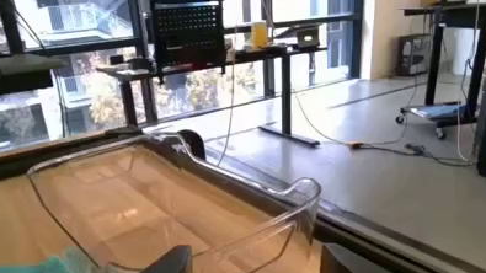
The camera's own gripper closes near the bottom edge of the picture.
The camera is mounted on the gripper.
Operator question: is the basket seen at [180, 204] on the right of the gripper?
no
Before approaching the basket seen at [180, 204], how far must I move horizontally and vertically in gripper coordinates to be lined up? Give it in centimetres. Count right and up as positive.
[-6.2, -14.1]
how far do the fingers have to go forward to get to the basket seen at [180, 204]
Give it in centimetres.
38.6
